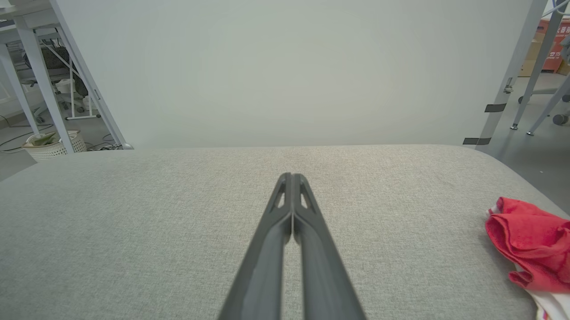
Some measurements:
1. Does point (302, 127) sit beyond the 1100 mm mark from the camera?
No
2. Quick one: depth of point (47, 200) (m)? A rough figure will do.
0.36 m
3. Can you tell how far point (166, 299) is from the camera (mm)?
208 mm
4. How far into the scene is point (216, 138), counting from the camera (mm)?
744 mm
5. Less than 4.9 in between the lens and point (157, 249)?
No
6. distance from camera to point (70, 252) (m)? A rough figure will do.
0.26 m
